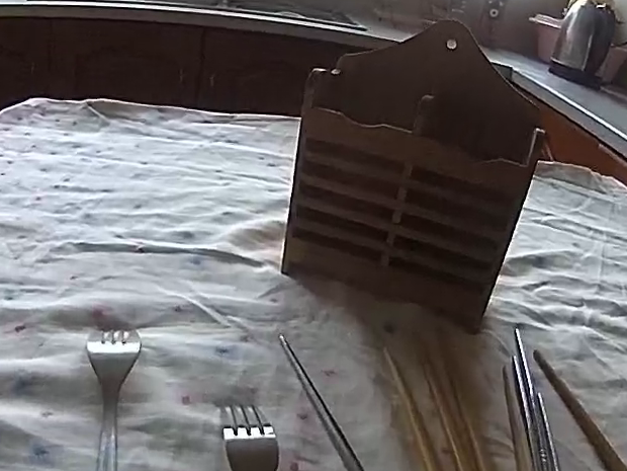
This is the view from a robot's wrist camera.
(1) Horizontal position check: is the white flowered cloth at pixel <121, 223> right or left of the wooden utensil holder at pixel <410, 192> in the image?
Solution: left
(2) is the wooden utensil holder at pixel <410, 192> narrow enough for a gripper opening of 23 centimetres?
Solution: yes
